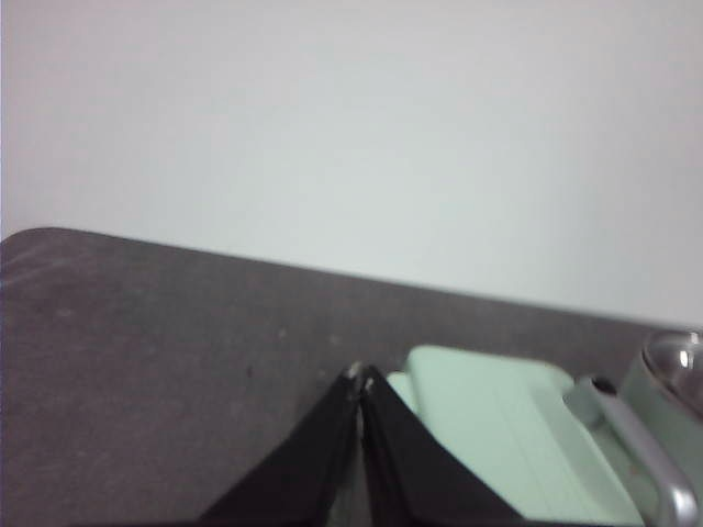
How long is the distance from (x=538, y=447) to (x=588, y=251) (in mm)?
515

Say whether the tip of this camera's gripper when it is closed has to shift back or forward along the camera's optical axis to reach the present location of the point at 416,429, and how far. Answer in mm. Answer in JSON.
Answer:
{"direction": "back", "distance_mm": 33}

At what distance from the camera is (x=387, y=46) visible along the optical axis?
654 mm

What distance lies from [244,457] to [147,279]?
1.031ft

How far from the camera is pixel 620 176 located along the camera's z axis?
757 mm

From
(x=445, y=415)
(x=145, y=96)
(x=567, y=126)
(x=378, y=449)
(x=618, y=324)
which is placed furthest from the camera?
(x=618, y=324)

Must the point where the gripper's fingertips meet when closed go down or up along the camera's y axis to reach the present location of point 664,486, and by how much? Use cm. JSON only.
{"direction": "down", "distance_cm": 11.2}

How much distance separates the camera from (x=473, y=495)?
0.071 meters

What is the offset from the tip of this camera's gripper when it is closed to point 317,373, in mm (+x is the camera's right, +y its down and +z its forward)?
(-46, 90, 418)

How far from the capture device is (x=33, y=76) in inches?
24.86

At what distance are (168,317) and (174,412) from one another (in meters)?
0.155

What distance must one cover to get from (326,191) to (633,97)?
45.3 cm

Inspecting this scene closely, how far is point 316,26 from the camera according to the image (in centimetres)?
63.8

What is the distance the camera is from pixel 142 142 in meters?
0.677

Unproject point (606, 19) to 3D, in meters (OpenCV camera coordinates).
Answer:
(0.326, -0.324, 0.661)

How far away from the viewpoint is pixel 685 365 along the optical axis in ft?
1.523

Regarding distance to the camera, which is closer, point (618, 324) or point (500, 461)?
point (500, 461)

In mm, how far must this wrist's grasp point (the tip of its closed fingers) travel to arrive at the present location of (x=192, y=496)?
318

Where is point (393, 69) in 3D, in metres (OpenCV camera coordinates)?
(0.045, -0.260, 0.667)

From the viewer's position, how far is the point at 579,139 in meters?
0.728

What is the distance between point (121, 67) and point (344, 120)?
29.0 cm

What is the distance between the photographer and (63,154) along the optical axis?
0.674 meters

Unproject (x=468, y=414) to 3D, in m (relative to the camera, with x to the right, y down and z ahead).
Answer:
(0.086, 0.119, 0.396)

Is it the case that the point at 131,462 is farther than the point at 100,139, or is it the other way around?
the point at 100,139

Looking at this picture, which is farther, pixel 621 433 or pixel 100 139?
pixel 100 139

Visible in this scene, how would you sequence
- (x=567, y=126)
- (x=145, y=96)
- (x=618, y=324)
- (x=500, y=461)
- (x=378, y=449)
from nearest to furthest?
(x=378, y=449) → (x=500, y=461) → (x=145, y=96) → (x=567, y=126) → (x=618, y=324)

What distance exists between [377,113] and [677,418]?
1.637ft
